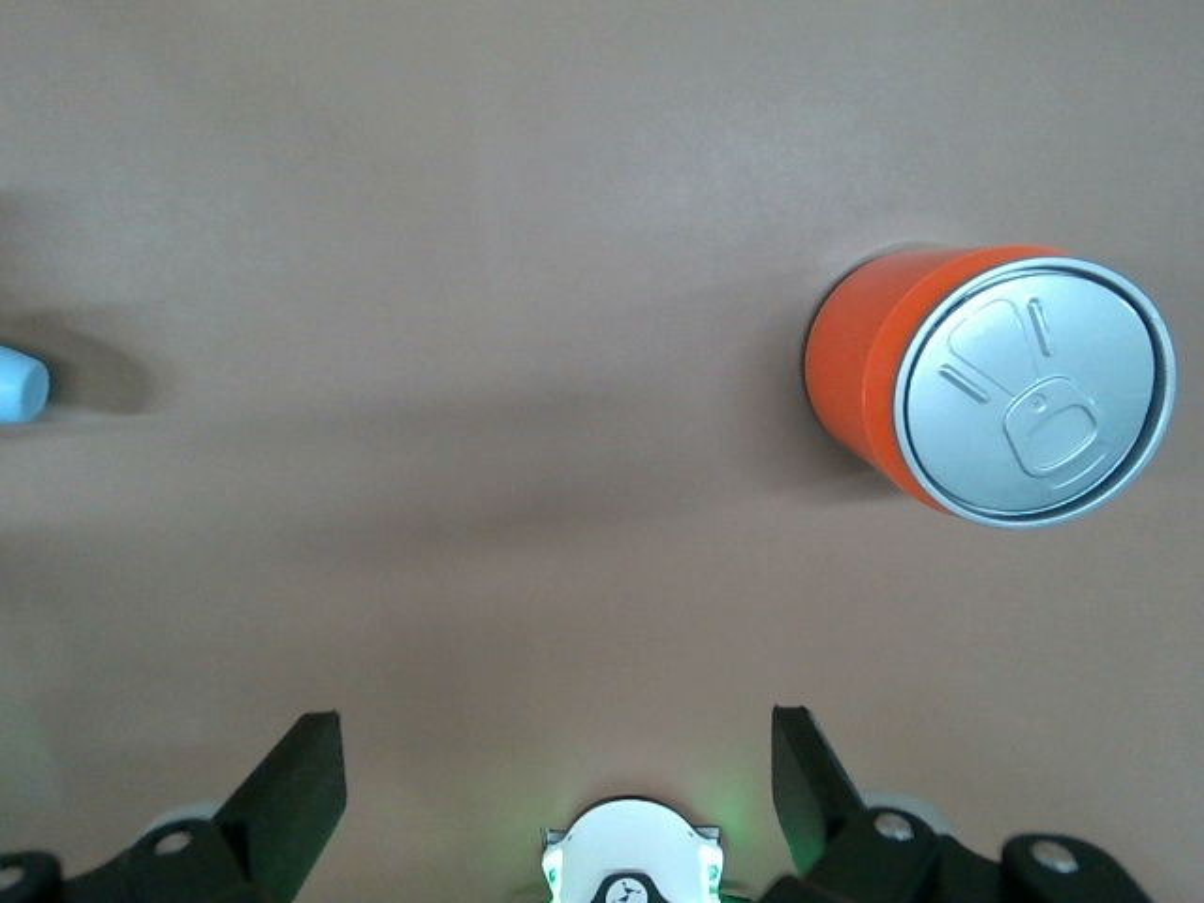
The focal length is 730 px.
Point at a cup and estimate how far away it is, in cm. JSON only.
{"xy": [21, 386], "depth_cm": 58.1}
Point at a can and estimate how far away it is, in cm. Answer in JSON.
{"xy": [988, 386], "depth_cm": 42.3}
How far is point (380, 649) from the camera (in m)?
0.708
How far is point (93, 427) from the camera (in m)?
0.661
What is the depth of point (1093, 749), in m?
0.703
